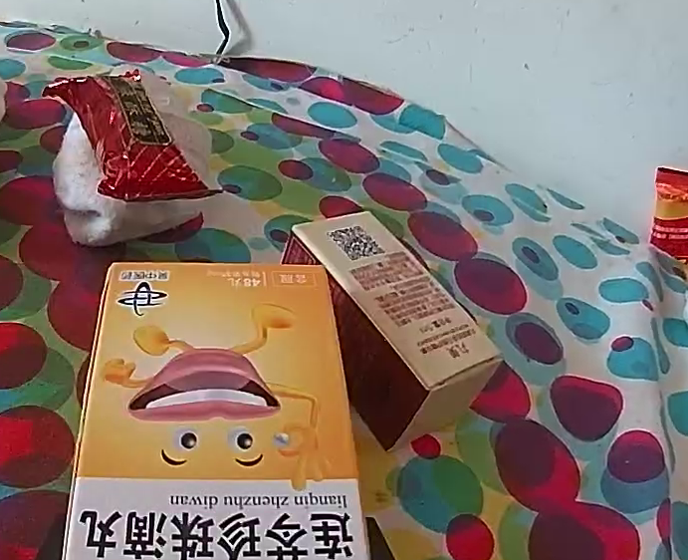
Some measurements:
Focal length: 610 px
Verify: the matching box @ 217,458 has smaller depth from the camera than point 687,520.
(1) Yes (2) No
1
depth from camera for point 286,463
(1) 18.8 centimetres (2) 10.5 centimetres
2
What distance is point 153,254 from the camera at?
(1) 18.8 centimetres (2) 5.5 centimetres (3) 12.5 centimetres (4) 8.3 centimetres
1
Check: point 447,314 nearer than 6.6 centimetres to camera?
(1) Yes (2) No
2
